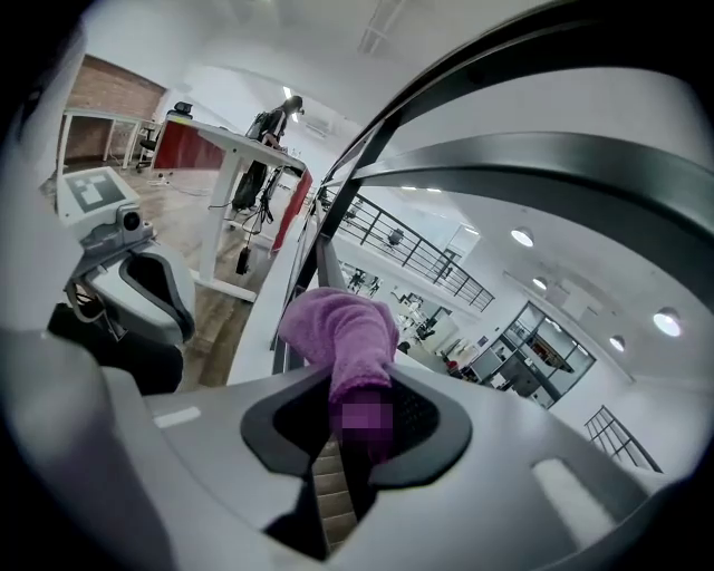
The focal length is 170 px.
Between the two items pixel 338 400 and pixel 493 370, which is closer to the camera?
pixel 338 400

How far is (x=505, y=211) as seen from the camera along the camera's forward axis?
141.21 inches

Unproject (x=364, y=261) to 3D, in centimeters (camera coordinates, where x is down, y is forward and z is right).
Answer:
(-37.0, 355.0, 5.7)

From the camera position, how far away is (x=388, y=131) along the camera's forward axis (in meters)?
0.337

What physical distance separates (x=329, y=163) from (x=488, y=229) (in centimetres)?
671.8

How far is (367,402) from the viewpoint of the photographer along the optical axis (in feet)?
0.269

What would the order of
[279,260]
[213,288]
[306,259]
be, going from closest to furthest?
[306,259]
[213,288]
[279,260]

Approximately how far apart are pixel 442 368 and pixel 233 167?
8023 mm

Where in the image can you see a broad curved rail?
(524,167)

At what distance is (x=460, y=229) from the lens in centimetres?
558.2

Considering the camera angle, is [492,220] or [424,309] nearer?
[492,220]

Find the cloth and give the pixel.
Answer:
[341,331]

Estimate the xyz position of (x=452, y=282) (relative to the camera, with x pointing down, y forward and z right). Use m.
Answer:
(0.127, 5.164, 2.997)

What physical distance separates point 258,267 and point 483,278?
6.890 meters

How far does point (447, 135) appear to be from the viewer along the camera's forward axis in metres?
2.464

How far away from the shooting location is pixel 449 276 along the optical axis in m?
5.014

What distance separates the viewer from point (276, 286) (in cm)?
97.9

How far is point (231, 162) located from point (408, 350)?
6.901 meters

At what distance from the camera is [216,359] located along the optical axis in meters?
0.524
